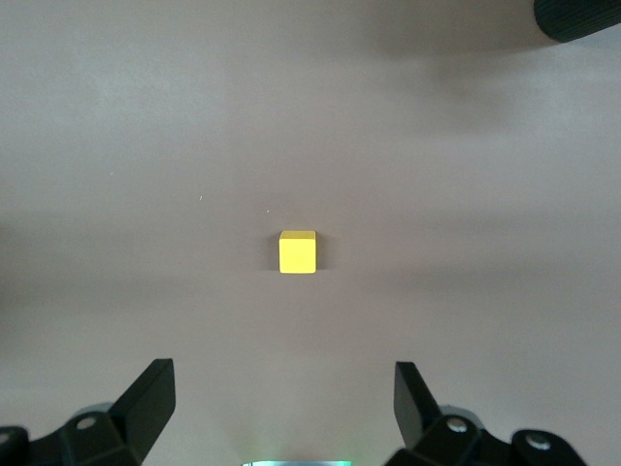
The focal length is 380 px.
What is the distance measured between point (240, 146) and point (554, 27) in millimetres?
426

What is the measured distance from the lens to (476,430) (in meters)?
0.103

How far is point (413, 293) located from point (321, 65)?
1.169 ft

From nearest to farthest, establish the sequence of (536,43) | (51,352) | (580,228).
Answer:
(536,43) → (580,228) → (51,352)

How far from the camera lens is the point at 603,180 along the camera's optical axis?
53.3 cm

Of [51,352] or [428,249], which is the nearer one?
[428,249]

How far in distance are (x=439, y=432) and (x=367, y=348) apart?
51.9 cm

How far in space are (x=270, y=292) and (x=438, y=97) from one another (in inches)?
14.56

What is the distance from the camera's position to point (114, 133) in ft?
1.714

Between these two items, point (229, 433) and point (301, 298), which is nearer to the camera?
point (301, 298)

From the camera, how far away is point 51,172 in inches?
21.13

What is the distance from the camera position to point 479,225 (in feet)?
1.808

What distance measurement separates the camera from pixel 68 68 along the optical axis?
1.646 feet

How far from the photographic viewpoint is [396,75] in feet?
1.642

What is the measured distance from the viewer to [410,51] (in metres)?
0.493

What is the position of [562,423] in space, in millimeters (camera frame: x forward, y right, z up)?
(635, 426, -323)

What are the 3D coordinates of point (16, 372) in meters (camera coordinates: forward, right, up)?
(0.619, -0.494, -0.229)

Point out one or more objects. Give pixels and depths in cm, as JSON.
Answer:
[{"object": "yellow block", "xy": [298, 251], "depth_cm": 51.2}]
